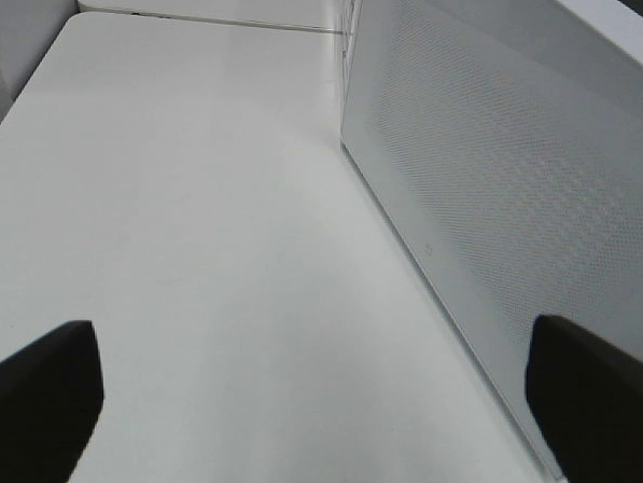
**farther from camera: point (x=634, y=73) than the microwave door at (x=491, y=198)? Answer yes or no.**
No.

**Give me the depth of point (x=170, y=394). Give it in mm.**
368 millimetres.

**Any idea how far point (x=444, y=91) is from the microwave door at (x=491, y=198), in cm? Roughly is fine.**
8 centimetres.

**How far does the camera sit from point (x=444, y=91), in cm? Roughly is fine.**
36 centimetres.

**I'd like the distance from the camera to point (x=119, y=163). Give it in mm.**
513 millimetres.

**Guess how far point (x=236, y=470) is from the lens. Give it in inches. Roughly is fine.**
13 inches.

